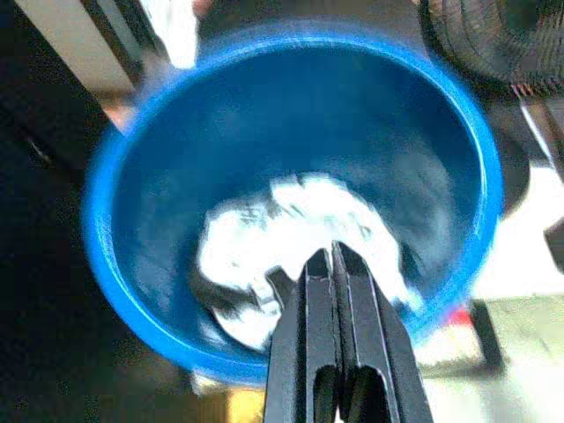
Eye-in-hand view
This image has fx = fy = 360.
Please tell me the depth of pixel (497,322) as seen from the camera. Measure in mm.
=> About 673 mm.
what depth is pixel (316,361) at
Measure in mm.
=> About 68 mm from the camera.
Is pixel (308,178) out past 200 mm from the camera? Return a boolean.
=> true
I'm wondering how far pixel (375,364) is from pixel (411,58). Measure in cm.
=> Estimated: 28.6 cm.
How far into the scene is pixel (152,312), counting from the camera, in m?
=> 0.226 m, roughly.
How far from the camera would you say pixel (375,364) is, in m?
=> The depth is 0.068 m.
